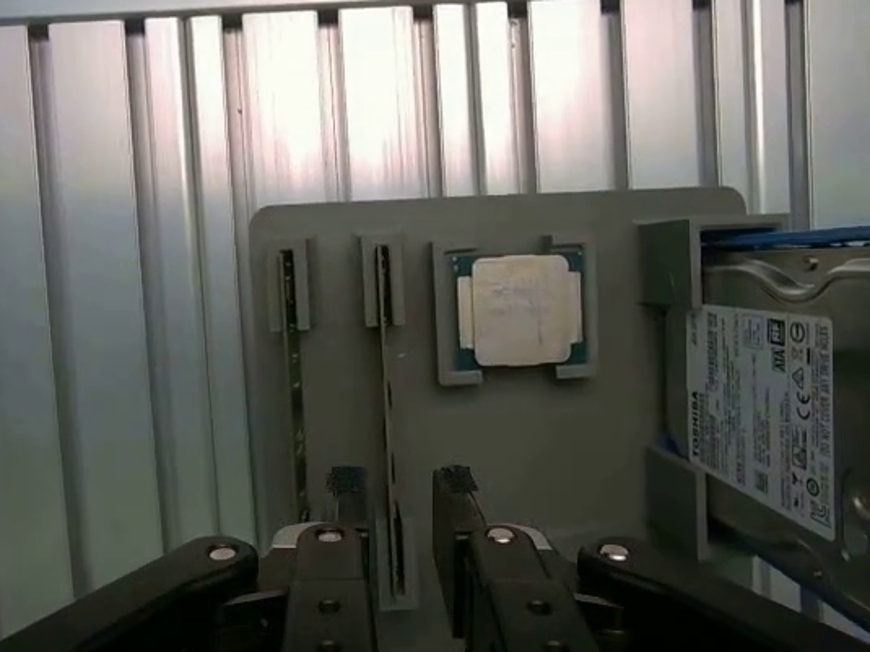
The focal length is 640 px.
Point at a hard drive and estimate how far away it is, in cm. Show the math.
Location: (774, 378)
Edges: (774, 234), (774, 565)
Span in pixels = 565 - 234 = 331 px
True span ≈ 10.5 cm
Distance = focal length · true span / span in pixels = 640 · 10.5 / 331 = 20.3 cm
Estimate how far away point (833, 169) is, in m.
0.27
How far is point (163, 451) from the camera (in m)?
0.27
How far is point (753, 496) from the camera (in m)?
0.21
